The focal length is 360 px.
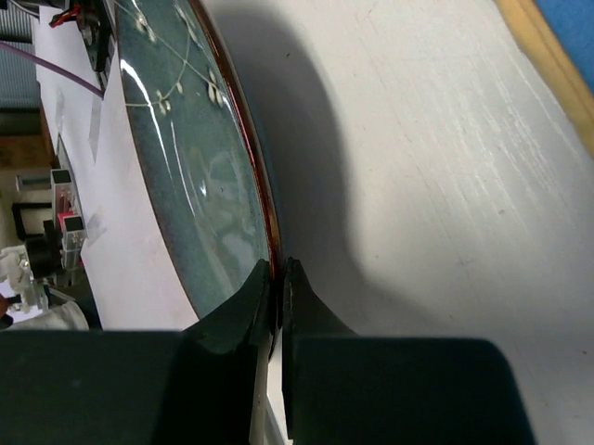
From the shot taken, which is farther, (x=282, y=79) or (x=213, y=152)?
(x=213, y=152)

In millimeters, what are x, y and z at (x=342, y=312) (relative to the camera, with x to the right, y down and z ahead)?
(20, 38, 161)

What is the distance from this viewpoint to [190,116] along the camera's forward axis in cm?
20.6

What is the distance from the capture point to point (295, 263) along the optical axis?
13.7cm

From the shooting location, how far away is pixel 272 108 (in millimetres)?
174

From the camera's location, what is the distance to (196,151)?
0.214 m

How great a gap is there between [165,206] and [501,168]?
0.725ft

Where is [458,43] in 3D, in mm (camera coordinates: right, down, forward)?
(45, -52, 101)

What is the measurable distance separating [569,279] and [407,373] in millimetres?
84

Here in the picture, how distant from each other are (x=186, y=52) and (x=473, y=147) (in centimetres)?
14.5

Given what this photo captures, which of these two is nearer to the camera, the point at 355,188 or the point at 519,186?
the point at 519,186

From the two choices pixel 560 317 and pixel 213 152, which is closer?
pixel 560 317

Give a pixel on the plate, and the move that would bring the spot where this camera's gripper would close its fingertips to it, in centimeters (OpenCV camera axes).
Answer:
(187, 167), offset (-6.3, -5.5, 7.8)

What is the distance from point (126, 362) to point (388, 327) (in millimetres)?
124

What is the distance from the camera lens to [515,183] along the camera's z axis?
9.7cm

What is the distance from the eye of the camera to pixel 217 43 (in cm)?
12.4

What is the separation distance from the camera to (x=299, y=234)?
0.577ft

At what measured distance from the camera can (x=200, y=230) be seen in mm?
230
